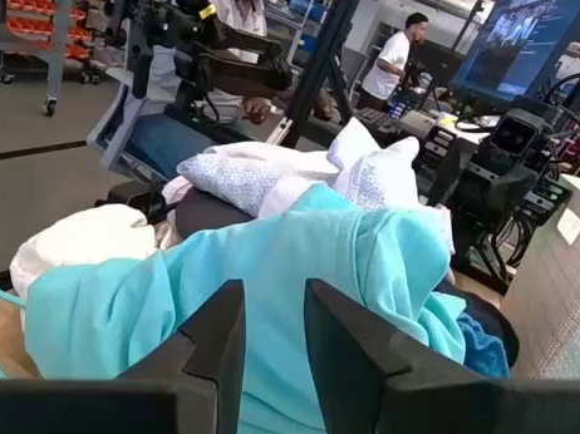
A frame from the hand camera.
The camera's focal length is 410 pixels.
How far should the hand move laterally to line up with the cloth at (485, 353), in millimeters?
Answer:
Right 190 millimetres
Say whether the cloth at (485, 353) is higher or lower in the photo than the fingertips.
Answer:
Lower
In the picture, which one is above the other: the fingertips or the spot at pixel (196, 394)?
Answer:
The fingertips
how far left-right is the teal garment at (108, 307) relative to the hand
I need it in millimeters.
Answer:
Left 85 millimetres
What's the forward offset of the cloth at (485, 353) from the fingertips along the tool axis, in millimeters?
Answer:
168 millimetres
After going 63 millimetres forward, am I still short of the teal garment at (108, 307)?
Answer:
Yes
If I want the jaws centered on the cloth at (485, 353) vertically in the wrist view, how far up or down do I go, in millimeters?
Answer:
Down 148 millimetres
